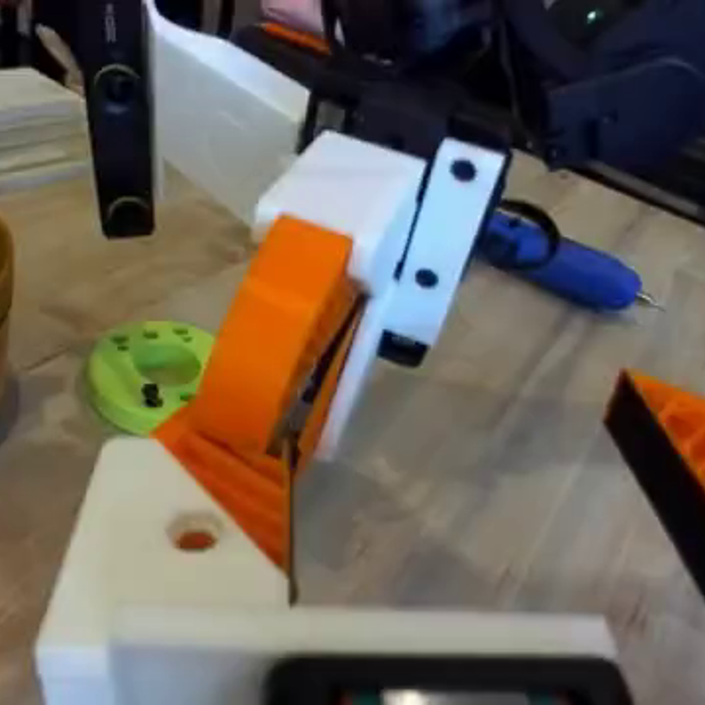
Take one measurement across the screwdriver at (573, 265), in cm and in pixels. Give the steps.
True size ≈ 4.6 cm
Endpoints: (560, 294), (584, 245)
Size in the image = √((584 - 560)² + (294 - 245)²) = 55 px
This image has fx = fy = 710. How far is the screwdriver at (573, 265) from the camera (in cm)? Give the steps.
Depth = focal length × true size / size in the image = 710 × 4.6 / 55 = 59.4 cm
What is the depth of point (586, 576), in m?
0.377
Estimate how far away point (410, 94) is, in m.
0.217
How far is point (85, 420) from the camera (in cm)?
39.1
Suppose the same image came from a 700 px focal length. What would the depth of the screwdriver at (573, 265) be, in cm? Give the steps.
Depth = focal length × true size / size in the image = 700 × 4.6 / 55 = 58.5 cm
